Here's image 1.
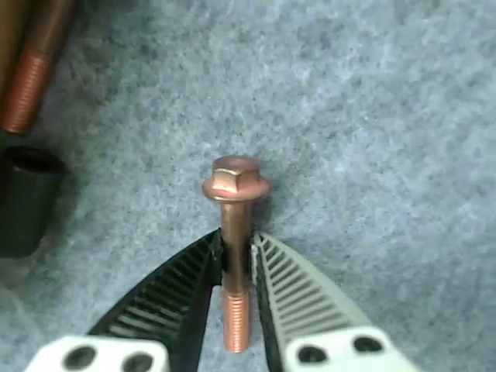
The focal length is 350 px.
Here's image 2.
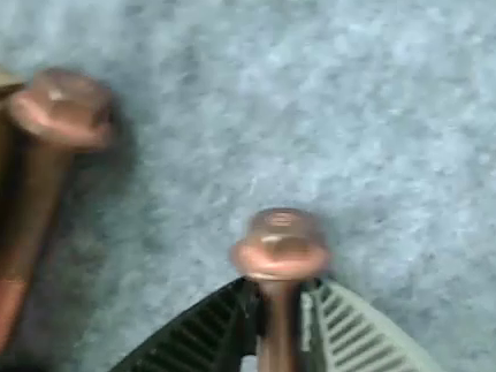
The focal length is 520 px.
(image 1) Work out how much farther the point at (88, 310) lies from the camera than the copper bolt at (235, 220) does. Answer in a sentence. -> My estimate is 33 mm.
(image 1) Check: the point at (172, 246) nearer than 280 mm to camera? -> yes
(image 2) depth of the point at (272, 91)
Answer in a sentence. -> It's about 108 mm away.
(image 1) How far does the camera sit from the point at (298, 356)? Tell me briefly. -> Roughly 72 mm from the viewpoint.
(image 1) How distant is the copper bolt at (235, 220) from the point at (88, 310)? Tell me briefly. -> Close to 77 mm.
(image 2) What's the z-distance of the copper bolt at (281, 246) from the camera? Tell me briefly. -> Estimated at 104 mm.
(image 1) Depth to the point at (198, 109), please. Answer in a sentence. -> It's about 111 mm away.
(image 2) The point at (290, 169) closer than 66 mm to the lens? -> no
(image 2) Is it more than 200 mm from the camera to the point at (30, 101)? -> no
